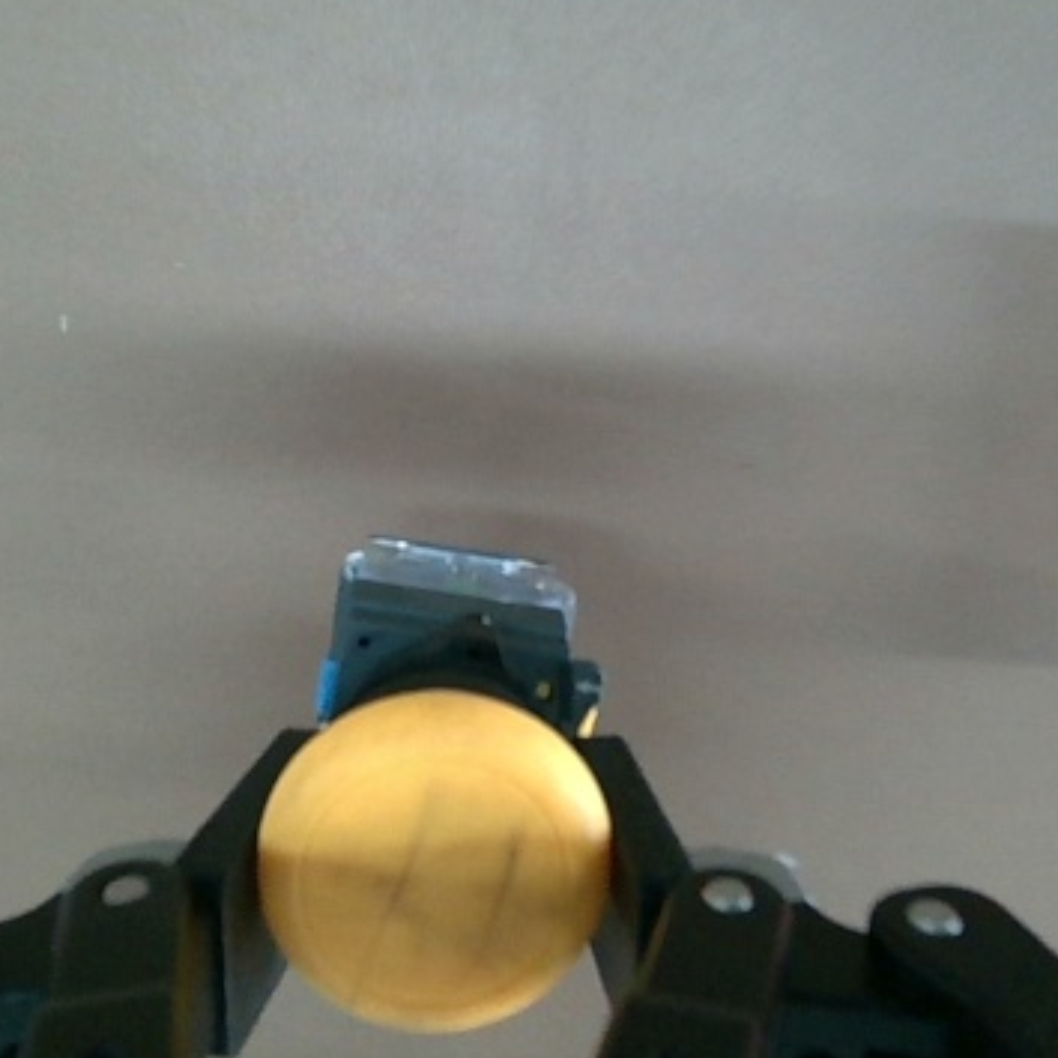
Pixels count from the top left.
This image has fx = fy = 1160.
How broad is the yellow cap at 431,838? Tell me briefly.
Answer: Something like 3.8 cm.
